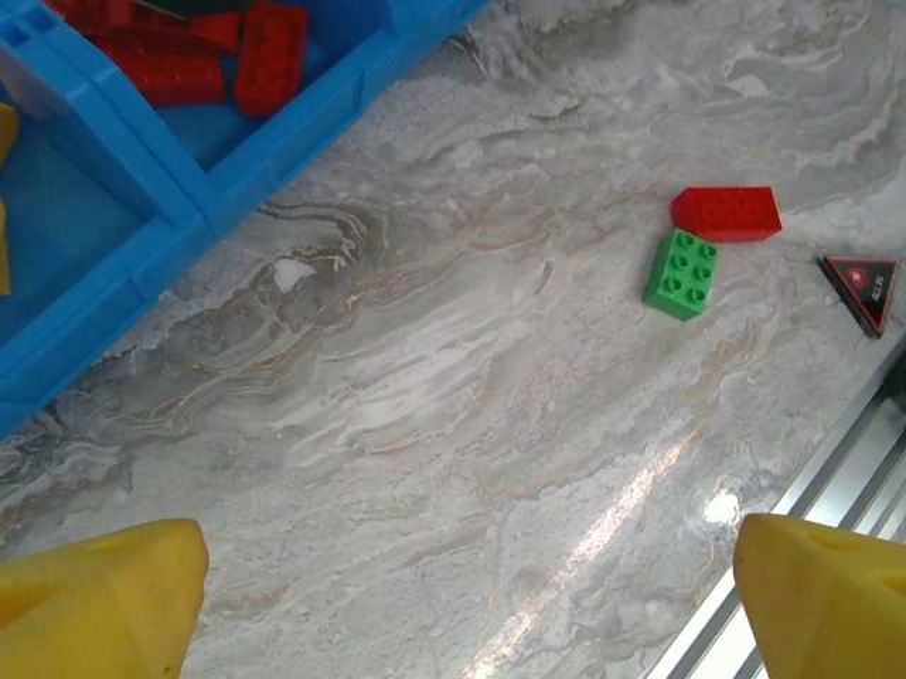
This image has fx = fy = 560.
Q1. Suppose the dark triangle seen at 862,277 is slid to the right in the camera's view while the gripper stays still. Relative to the gripper, is the dark triangle seen at 862,277 moving toward it or away from it?
A1. away from it

Q2. The gripper is over the dark triangle seen at 862,277 and must go to the green brick seen at 680,273. Which way across the image should it move, right or left?
A2. left

Q3. If every pixel's y were replaced by height minus y, which side would the red brick seen at 725,212 land on, left or right?
A3. right

